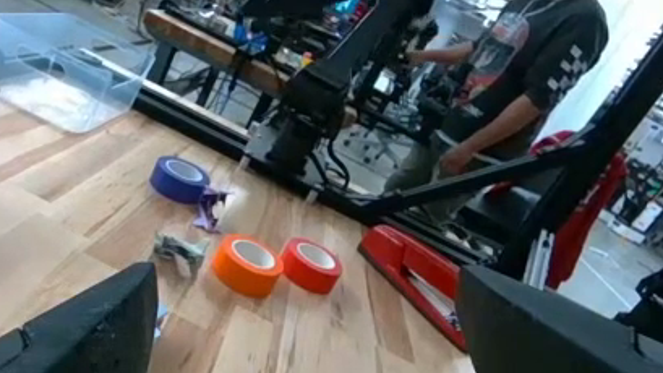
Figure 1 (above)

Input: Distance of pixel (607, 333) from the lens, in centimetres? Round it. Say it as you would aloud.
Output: eight centimetres
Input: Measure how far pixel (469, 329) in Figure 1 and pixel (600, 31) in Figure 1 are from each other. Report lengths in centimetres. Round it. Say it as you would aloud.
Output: one hundred ninety-eight centimetres
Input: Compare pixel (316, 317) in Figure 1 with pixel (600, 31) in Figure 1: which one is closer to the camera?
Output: pixel (316, 317) in Figure 1
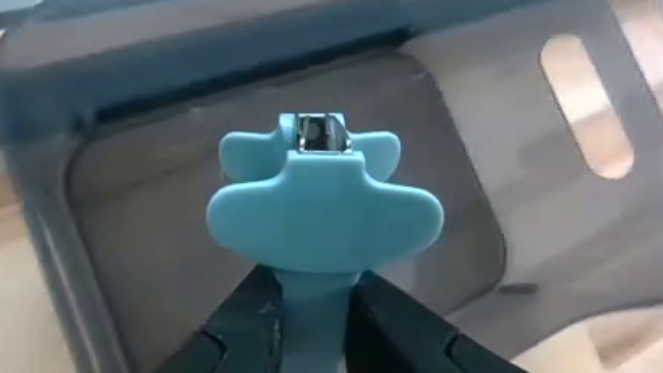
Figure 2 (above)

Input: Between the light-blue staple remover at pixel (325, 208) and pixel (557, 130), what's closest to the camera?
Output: the light-blue staple remover at pixel (325, 208)
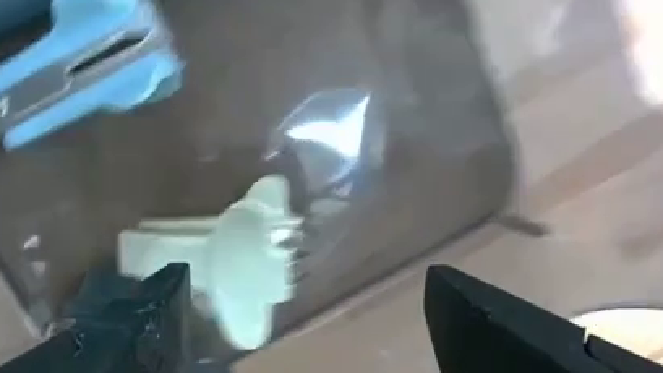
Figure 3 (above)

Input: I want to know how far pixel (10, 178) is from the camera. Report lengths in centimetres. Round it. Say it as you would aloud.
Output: fourteen centimetres
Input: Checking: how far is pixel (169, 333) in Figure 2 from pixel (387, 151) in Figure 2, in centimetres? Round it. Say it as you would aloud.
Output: twelve centimetres
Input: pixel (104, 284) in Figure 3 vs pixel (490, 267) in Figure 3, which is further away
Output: pixel (490, 267) in Figure 3
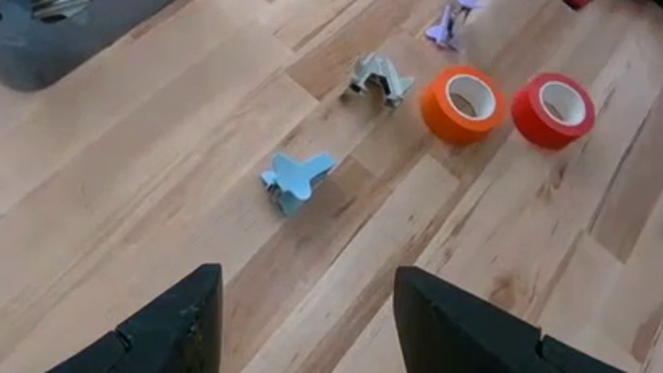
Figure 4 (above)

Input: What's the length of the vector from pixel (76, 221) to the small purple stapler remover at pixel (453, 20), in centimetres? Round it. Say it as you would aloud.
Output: thirty-seven centimetres
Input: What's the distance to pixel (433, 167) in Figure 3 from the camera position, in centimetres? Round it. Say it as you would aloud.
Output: nineteen centimetres
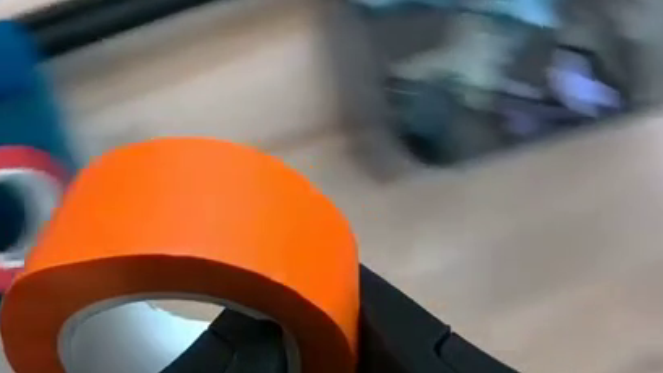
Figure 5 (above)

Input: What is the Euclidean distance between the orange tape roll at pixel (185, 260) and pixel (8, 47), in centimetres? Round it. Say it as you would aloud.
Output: twenty-one centimetres
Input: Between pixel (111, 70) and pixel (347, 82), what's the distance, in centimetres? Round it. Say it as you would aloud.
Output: thirteen centimetres
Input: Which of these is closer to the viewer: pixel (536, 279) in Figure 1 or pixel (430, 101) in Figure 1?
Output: pixel (536, 279) in Figure 1
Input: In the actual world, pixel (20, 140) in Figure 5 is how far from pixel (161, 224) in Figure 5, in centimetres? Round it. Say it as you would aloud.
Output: twenty-four centimetres
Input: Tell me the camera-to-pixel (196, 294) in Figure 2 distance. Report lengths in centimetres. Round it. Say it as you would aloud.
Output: nineteen centimetres
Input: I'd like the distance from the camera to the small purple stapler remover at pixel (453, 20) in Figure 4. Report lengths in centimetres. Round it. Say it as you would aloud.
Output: fifty centimetres
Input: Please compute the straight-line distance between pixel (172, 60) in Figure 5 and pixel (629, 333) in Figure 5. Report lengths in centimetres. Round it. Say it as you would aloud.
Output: thirty centimetres
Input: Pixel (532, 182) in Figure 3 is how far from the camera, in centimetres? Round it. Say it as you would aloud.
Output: twenty-one centimetres
